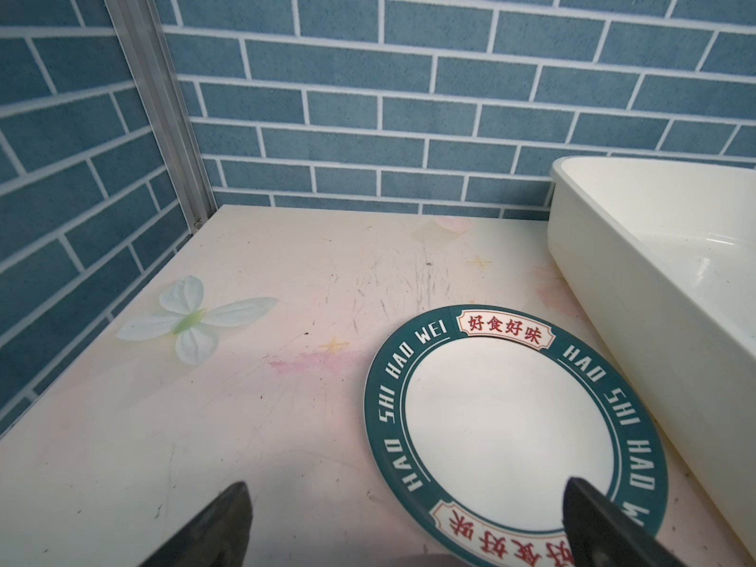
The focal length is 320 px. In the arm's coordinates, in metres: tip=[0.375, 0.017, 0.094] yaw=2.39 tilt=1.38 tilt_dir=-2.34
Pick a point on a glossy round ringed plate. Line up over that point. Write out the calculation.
Glossy round ringed plate: at (500, 410)
Spot straight below the gripper: below the picture
Error right in the picture ≈ 0.073 m
Error up in the picture ≈ 0.087 m
Picture right, in the arm's axes = (cos(yaw), sin(yaw)) = (cos(2.39), sin(2.39)) = (-0.731, 0.683)
Picture up, in the arm's axes = (-sin(yaw), cos(yaw)) = (-0.683, -0.731)
Move = error right × picture right + error up × picture up = 0.073 × (-0.731, 0.683) + 0.087 × (-0.683, -0.731) = (-0.113, -0.014) m
New position = tip + move = (0.375, 0.017) + (-0.113, -0.014) = (0.262, 0.003) m
Length of the move = √((-0.113)² + (-0.014)²) = 0.114 m
Already lined up (within 0.02 m)? 0.114 ≥ 0.02, so no
